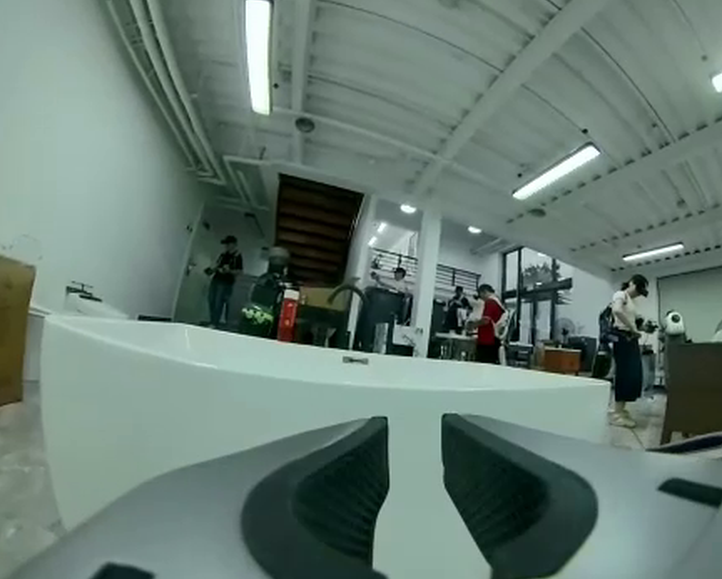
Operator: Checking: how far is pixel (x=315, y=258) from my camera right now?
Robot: 463.1 centimetres
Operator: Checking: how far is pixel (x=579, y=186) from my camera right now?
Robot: 242.4 centimetres
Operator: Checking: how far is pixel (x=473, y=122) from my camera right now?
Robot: 200.3 centimetres
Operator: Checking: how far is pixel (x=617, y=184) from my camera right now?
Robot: 193.1 centimetres
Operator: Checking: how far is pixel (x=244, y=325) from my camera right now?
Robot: 226.6 centimetres
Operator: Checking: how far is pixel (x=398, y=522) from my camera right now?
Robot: 35.8 centimetres
